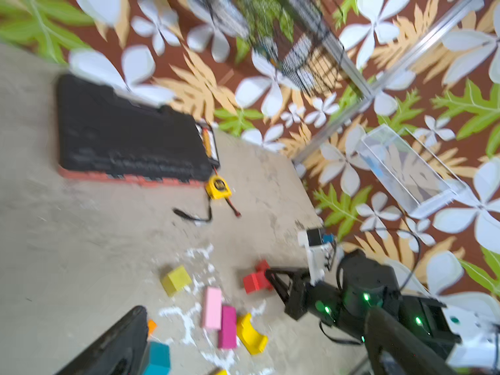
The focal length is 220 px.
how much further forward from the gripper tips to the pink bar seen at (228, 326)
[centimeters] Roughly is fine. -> 18 centimeters
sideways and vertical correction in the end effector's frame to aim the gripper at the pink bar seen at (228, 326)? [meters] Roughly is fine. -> left by 0.05 meters and down by 0.27 meters
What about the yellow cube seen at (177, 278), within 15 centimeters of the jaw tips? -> no
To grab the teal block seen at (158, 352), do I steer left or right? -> left
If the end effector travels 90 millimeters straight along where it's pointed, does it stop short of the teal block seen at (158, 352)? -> yes
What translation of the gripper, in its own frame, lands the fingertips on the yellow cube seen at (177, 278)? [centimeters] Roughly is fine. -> left by 12 centimeters, down by 18 centimeters and forward by 20 centimeters
